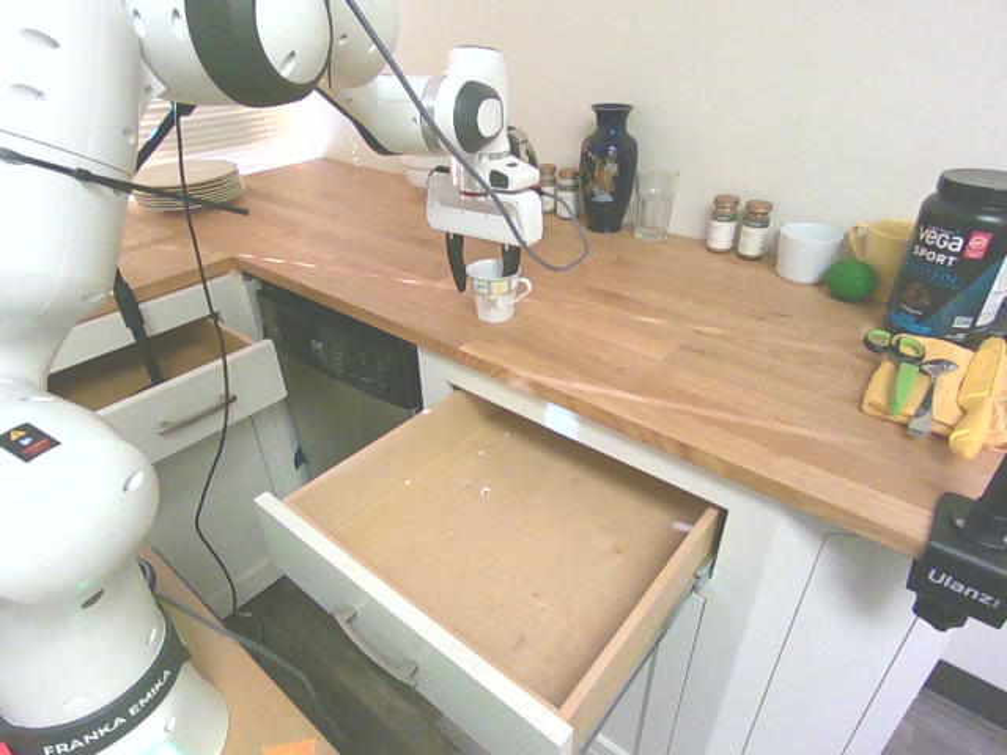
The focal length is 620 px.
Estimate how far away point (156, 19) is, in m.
0.379
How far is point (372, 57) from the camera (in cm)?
55.5
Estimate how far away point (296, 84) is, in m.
0.409
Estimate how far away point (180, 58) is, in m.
0.391
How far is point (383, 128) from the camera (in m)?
0.775
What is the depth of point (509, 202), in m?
0.862
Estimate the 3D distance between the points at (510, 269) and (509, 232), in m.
0.062
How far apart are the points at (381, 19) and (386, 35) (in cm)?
1.5
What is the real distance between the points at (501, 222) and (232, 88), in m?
0.516
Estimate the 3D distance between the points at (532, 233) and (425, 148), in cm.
18.6
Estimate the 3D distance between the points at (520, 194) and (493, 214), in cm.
6.0
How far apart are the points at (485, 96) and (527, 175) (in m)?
0.129
